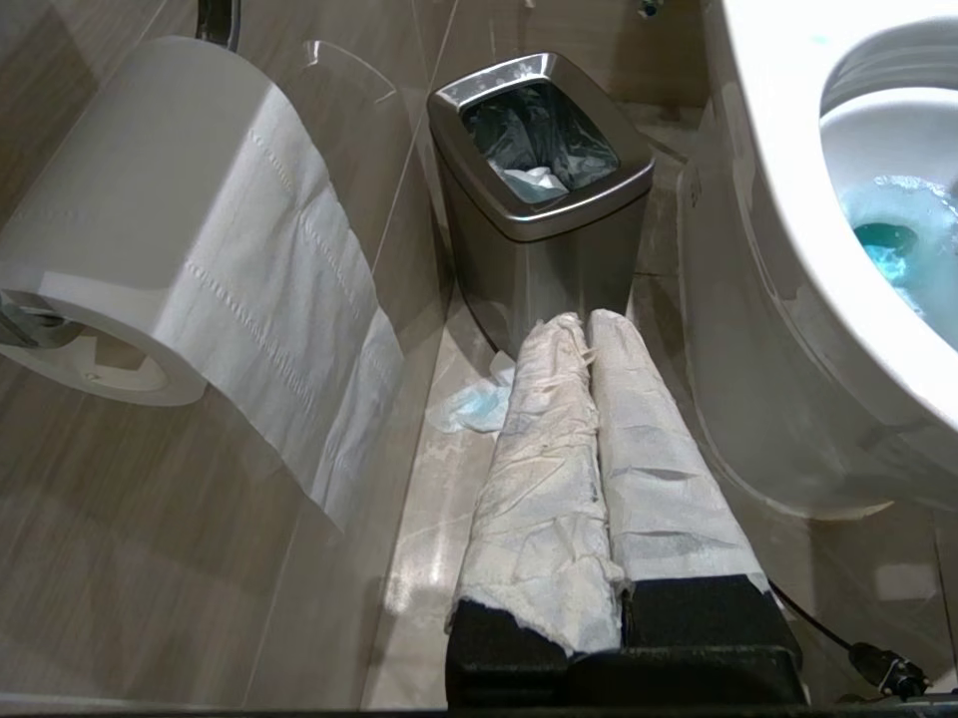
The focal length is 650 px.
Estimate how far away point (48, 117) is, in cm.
23.8
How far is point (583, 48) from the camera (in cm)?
104.7
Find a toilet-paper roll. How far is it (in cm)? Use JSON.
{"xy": [176, 237], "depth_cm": 18.4}
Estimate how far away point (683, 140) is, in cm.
107.8
